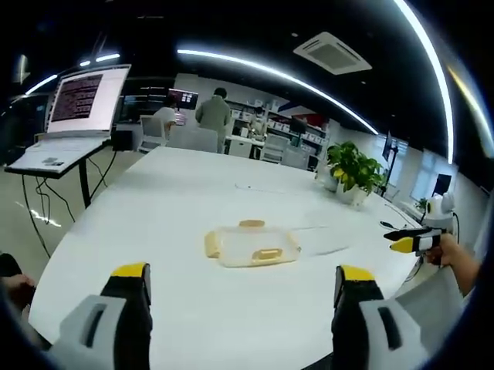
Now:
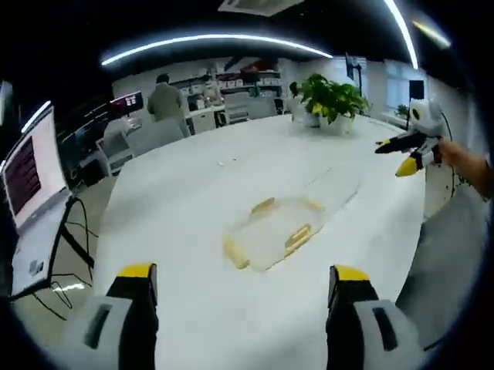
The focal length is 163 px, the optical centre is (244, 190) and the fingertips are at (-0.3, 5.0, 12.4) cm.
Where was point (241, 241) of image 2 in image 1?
[220, 238]
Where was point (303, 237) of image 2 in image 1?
[272, 258]
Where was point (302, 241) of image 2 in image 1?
[270, 262]
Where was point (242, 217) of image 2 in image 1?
[230, 225]
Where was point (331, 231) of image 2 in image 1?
[298, 267]
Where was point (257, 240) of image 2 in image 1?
[233, 244]
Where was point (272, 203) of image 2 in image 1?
[260, 226]
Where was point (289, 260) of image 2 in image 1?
[251, 270]
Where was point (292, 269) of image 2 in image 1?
[251, 276]
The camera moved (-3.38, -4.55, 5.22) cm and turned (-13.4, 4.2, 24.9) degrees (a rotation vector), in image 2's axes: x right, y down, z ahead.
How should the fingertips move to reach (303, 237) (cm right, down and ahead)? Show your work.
Match in image 1: (272, 258)
Lens distortion: small
With the camera's turn undone = (272, 258) rotated by (13.4, -4.2, -24.9) degrees = (275, 203)
Parallax in y = 203 - 237 = -34 px
Pixels from centre = 203 - 190 = 13 px
Depth = (focal length * move down - pixels from centre * move ahead) / parallax = (163 * (-4.55) - 13 * 5.22) / (-34) = (-741.65 - 67.86) / (-34) = -809.51 / (-34) = 23.8 cm
Right of the camera ≈ 9.3 cm
Down from the camera ≈ 7.3 cm
Offset = (right, down, depth) - fingertips = (9.3, 7.3, 23.8) - (-0.3, 5.0, 12.4) = (9.6, 2.3, 11.4) cm
Would the fingertips close on that exact spot? no
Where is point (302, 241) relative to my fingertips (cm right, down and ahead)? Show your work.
Match in image 1: (270, 262)
Lens distortion: small
With the camera's turn undone = (270, 262) rotated by (13.4, -4.2, -24.9) degrees = (275, 207)
Parallax in y = 207 - 241 = -34 px
Pixels from centre = 207 - 190 = 17 px
Depth = (focal length * move down - pixels from centre * move ahead) / parallax = (163 * (-4.55) - 17 * 5.22) / (-34) = (-741.65 - 88.74) / (-34) = -830.39 / (-34) = 24.4 cm
Right of the camera ≈ 9.5 cm
Down from the camera ≈ 8.3 cm
Offset = (right, down, depth) - fingertips = (9.5, 8.3, 24.4) - (-0.3, 5.0, 12.4) = (9.8, 3.3, 12.0) cm
Would the fingertips close on that exact spot? no
